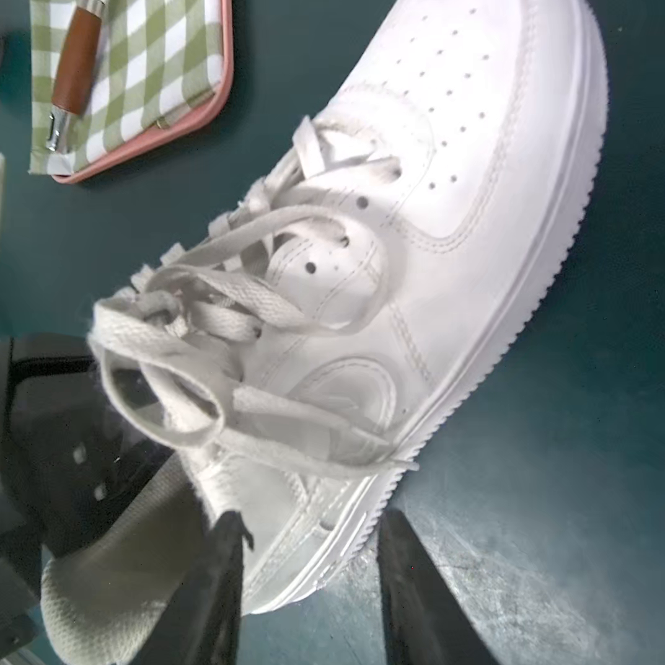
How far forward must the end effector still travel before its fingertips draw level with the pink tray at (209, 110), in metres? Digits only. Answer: 0.241
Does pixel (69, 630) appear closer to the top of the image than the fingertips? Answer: no
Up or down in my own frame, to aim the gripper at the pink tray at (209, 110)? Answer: up
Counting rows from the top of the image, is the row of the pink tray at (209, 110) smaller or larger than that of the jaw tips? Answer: smaller
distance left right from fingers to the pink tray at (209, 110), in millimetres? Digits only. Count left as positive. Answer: 60
